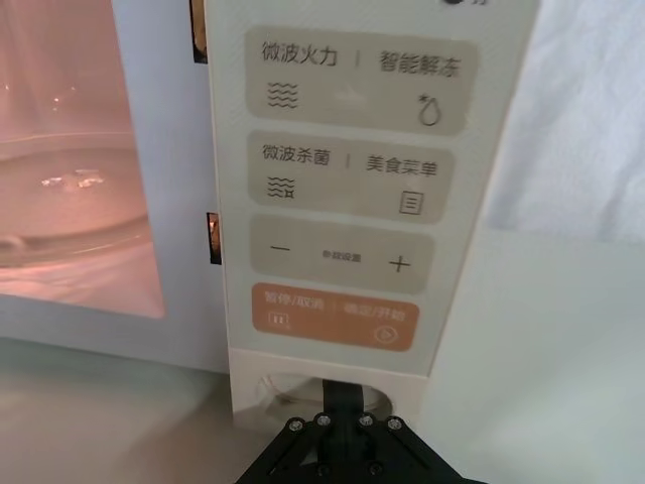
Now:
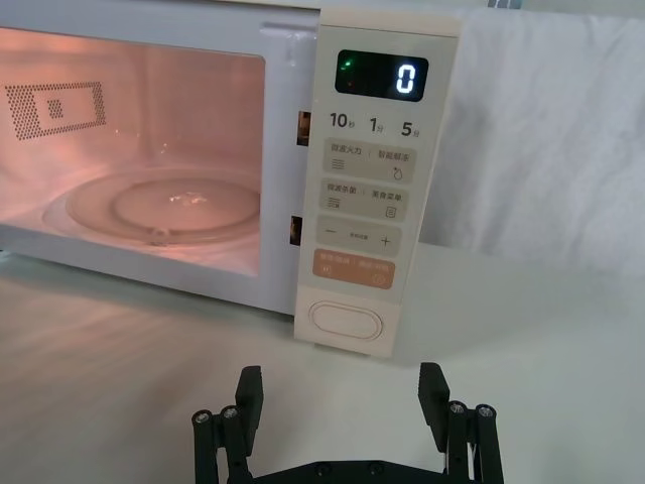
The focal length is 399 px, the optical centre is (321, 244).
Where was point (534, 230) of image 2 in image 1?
[559, 192]
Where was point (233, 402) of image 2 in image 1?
out of view
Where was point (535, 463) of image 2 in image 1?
out of view
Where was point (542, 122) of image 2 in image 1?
[577, 44]
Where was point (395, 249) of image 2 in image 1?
[420, 279]
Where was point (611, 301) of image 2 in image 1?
out of view
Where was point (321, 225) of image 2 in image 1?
[261, 236]
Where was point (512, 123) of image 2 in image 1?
[535, 47]
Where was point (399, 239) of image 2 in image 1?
[429, 259]
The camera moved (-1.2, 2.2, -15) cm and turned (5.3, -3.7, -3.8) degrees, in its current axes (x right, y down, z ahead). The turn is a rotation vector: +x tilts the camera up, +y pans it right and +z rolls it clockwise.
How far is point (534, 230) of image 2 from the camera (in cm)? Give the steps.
Same point in image 1: (559, 192)
Lens distortion: small
Without the rotation = (559, 192) rotated by (-5.3, 3.7, 3.8) degrees = (596, 245)
Shift in x = 596 - 534 = 62 px
Pixels from centre = 596 - 321 = 275 px
Depth = (focal length * move right - pixels from centre * move ahead) / shift = (399 * (-1.2) - 275 * (-15)) / 62 = (-478.8 - (-4125)) / 62 = 3646.2 / 62 = 58.8 cm
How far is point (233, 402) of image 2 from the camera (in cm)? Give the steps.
Same point in image 1: out of view, so can't triangulate
Depth: about 28.0 cm
